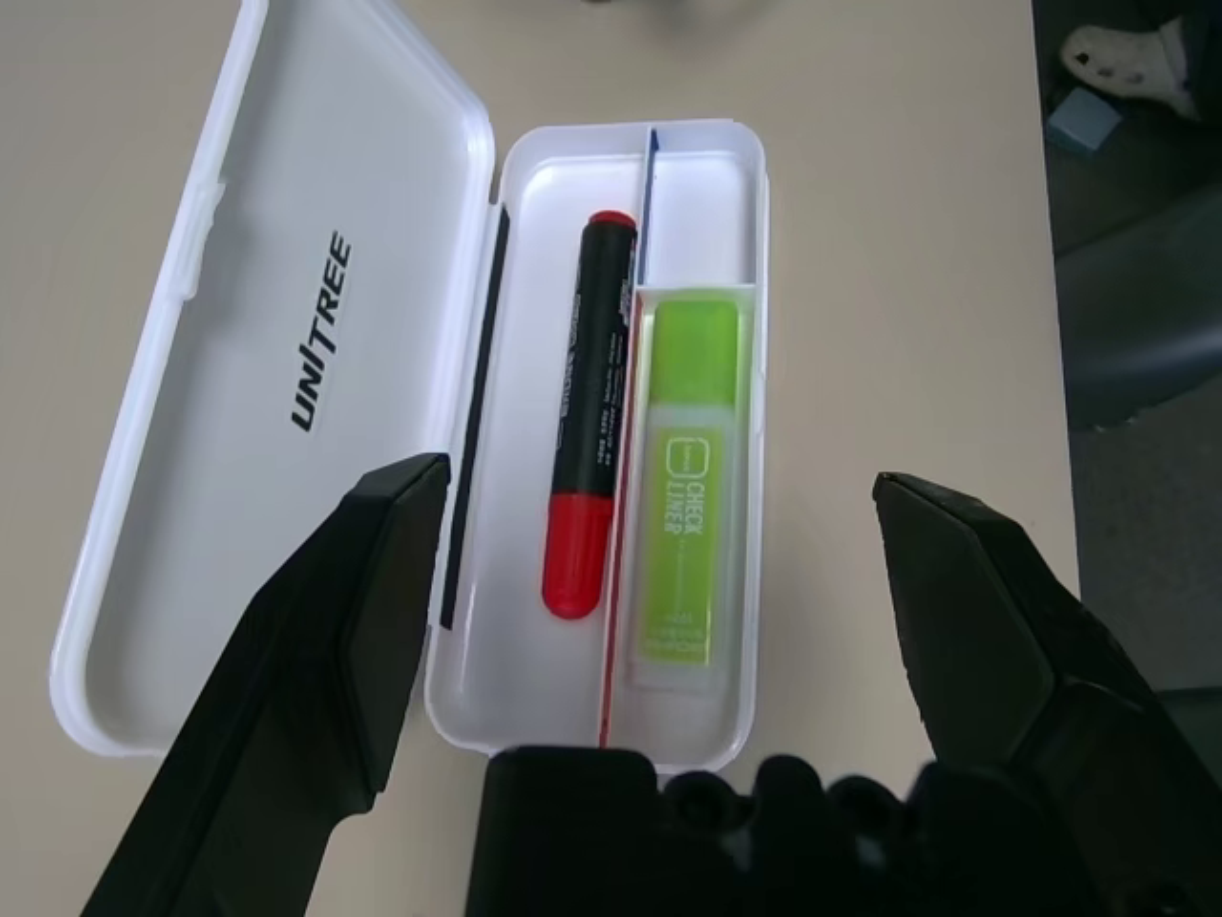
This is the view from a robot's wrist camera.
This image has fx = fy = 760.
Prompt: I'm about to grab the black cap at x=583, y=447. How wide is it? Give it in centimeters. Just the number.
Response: 1.8

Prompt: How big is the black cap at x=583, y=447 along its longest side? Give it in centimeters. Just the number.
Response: 12.4

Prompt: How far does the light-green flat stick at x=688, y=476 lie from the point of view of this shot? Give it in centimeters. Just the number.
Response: 20.7

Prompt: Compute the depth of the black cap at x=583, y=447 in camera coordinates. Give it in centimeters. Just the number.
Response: 21.2

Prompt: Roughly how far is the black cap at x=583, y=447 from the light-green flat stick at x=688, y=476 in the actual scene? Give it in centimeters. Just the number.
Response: 3.1

